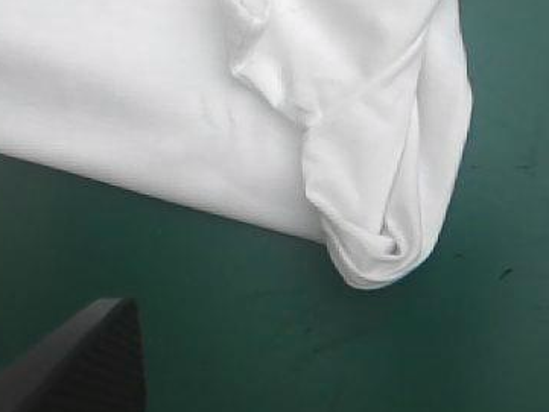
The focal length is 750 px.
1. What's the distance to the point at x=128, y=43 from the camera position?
29.5 centimeters
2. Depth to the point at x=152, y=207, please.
30.4 centimeters
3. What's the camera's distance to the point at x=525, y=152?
28.2 centimeters
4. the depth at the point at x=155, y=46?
29.3 centimeters
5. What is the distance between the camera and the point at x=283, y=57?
27.5 centimeters
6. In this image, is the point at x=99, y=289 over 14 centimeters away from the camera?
yes
